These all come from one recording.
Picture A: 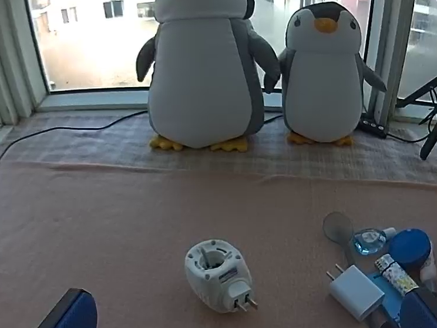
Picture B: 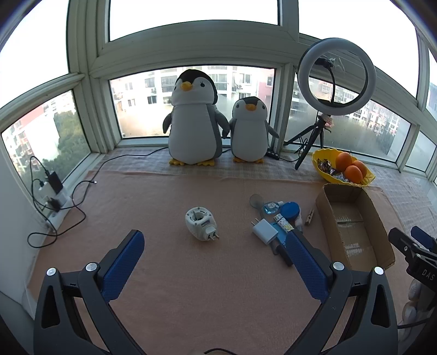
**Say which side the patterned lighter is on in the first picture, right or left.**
Right.

